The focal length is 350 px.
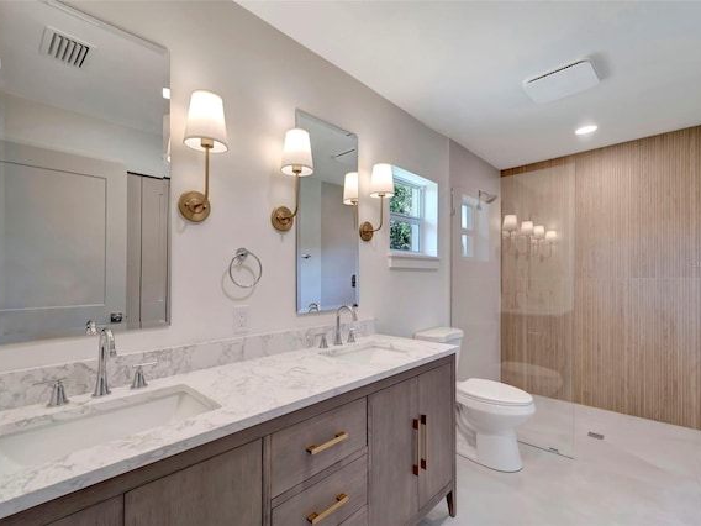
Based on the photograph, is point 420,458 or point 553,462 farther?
point 553,462

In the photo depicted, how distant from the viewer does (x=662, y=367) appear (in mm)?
2911

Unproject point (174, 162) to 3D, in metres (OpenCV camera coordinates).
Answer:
(-0.67, -0.38, 1.30)

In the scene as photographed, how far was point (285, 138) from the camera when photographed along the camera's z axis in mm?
1615

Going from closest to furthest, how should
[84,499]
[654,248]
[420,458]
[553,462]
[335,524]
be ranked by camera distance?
1. [84,499]
2. [335,524]
3. [420,458]
4. [553,462]
5. [654,248]

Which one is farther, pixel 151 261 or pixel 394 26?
pixel 394 26

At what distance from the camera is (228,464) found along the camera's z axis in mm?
862

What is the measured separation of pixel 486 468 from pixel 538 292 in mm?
1653

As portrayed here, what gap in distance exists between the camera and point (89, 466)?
0.65 meters

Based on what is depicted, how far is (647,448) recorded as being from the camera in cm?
248

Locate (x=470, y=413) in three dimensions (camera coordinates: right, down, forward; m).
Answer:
(0.78, 0.98, 2.27)

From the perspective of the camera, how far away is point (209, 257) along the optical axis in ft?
4.57

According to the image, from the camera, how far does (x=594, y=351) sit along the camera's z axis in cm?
323

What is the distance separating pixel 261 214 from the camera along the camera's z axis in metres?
1.58

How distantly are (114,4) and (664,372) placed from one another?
4.19 meters

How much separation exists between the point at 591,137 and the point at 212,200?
313 cm

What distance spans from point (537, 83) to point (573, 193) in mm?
1562

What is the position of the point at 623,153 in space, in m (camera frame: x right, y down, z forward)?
(2.41, -0.97, 3.13)

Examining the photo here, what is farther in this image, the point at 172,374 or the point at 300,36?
the point at 300,36

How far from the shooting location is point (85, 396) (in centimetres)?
102

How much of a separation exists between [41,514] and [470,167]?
3.47 m

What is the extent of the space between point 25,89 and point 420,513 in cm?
214

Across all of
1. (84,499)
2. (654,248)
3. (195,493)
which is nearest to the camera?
(84,499)
